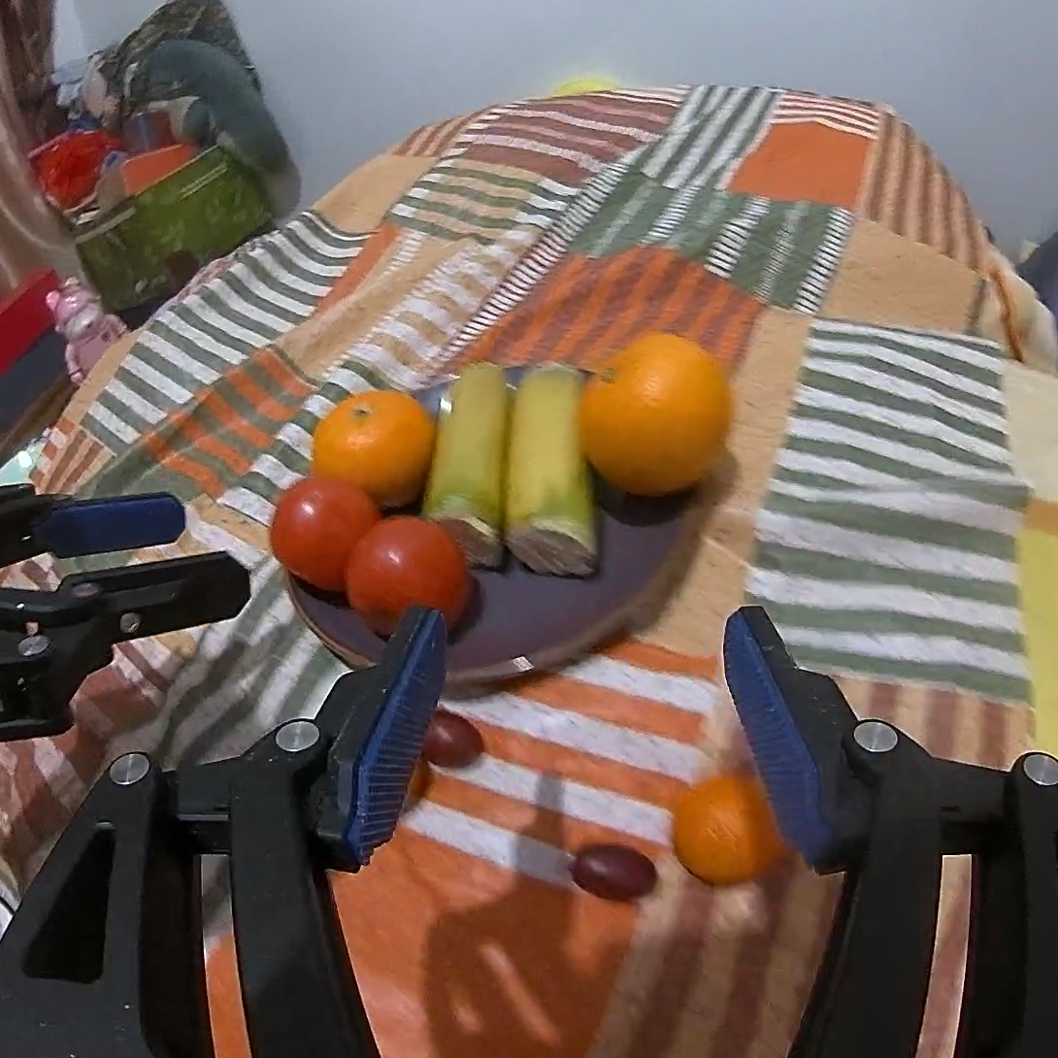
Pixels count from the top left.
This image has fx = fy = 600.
nearest to cam (the dark brown fruit at (611, 872)|the blanket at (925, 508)) = dark brown fruit
width across the small orange fruit at (655, 415) (centimetres) = 6
the dark purple plate camera depth (centimetres) = 22
